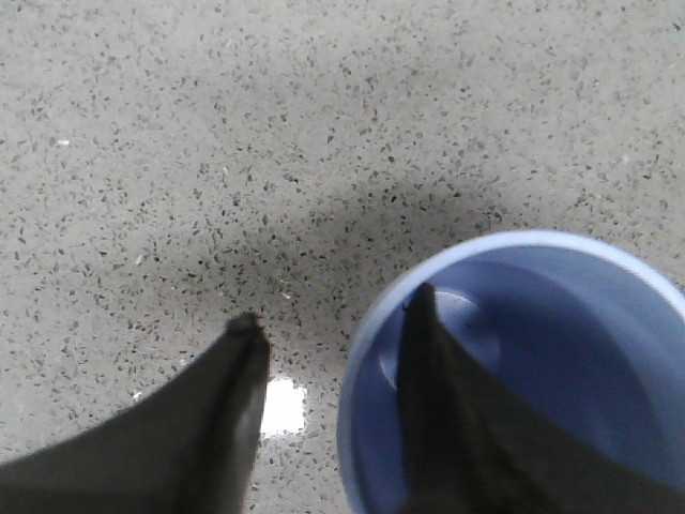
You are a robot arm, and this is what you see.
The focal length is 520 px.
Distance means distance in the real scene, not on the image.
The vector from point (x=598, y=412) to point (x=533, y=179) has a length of 100 mm.
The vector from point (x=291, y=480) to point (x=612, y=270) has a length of 149 mm.
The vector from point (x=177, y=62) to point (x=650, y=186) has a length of 198 mm.
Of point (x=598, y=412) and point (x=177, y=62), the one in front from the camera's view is point (x=598, y=412).
